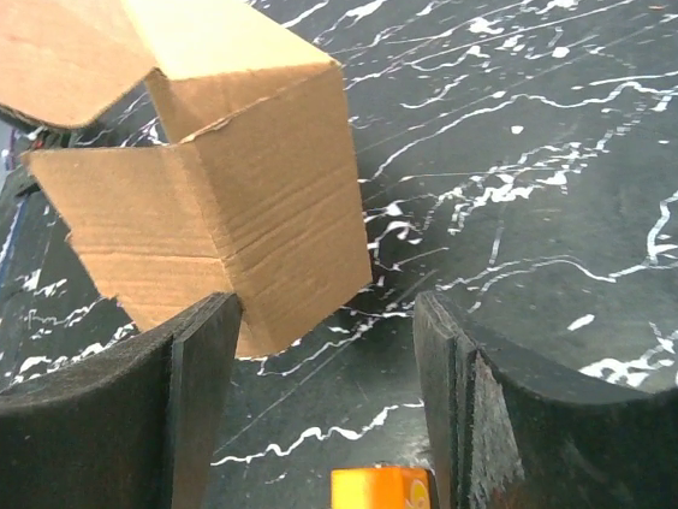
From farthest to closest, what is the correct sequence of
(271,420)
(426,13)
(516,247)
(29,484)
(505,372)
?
1. (426,13)
2. (271,420)
3. (516,247)
4. (505,372)
5. (29,484)

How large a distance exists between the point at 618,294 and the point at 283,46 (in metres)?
0.154

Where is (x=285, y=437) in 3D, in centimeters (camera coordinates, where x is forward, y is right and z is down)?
(23.2, -2.6, 8.9)

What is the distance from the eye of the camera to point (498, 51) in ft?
0.852

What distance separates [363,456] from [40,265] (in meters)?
0.376

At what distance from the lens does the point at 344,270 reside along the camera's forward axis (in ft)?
0.606

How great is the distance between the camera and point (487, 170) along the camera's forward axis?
0.765 feet

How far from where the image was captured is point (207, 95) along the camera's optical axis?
124mm

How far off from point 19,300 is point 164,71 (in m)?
0.406

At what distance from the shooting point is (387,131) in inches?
10.95

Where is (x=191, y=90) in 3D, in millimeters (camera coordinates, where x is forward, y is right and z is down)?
(121, -38, -42)

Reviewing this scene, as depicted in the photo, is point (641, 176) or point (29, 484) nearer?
point (29, 484)

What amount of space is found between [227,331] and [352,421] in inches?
4.07

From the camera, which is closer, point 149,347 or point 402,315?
point 149,347

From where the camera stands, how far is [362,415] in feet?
0.707

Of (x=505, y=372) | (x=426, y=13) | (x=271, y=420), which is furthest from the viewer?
(x=426, y=13)

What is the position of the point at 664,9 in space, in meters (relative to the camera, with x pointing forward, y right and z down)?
(0.219, 0.155, -0.117)

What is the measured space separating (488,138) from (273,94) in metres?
0.143

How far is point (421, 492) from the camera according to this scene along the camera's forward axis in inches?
6.92

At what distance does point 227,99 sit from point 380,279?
0.135 m

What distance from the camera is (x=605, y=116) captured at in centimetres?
21.2

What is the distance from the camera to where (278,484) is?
224mm

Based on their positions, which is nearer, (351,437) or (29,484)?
(29,484)
